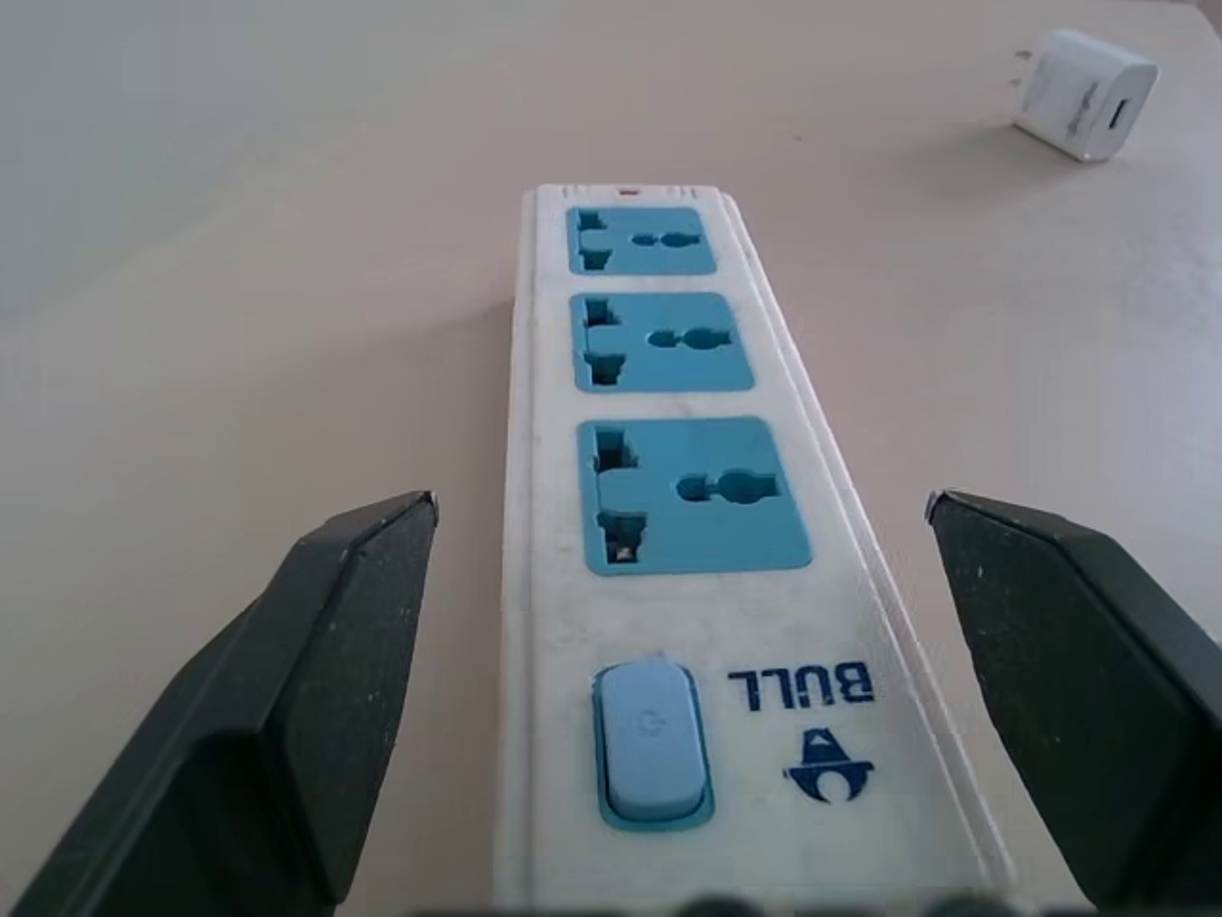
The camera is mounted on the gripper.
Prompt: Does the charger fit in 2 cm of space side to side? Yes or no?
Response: no

